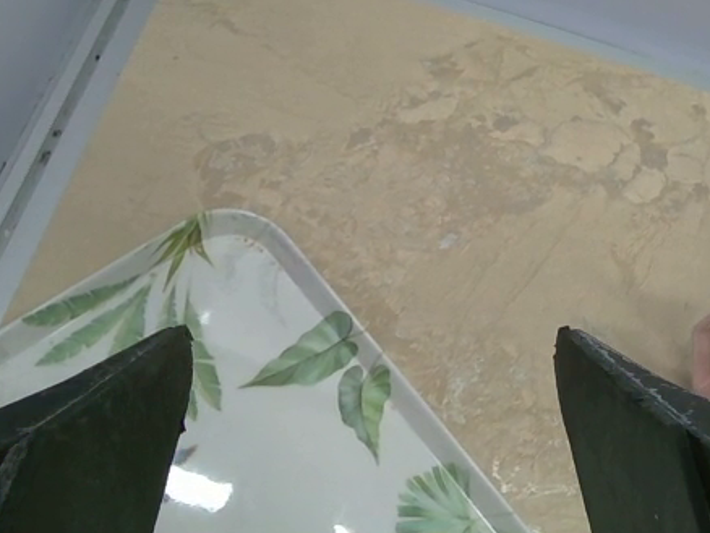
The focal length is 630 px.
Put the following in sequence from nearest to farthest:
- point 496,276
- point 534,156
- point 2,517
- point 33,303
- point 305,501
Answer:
point 2,517 → point 305,501 → point 33,303 → point 496,276 → point 534,156

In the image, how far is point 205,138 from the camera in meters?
0.432

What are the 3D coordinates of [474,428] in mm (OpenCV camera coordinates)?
(73, 99, 387)

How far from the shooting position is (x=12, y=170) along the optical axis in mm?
427

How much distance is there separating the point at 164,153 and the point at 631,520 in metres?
0.384

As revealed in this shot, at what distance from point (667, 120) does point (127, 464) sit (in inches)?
20.06

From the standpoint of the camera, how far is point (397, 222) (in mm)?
430

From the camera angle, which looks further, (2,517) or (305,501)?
(305,501)

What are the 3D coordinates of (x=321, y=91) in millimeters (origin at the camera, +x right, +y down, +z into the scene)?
(-24, -128, 460)

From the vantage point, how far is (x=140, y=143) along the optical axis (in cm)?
42.5

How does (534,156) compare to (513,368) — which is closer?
(513,368)

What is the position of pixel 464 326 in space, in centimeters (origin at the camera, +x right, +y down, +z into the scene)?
(7.2, 3.9, 41.0)

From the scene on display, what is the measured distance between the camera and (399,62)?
18.91 inches

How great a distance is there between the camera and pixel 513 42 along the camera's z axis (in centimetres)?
50.5

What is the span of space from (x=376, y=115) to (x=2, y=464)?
404 mm

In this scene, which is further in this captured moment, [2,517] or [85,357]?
[85,357]

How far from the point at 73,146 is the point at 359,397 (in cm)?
25.1

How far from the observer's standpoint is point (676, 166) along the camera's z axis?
48.4cm

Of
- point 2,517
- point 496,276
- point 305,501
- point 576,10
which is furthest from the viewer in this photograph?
point 576,10

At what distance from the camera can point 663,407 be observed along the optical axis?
0.093 meters

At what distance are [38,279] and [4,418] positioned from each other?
1.043ft

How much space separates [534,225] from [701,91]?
0.224 metres

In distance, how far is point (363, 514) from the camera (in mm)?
355
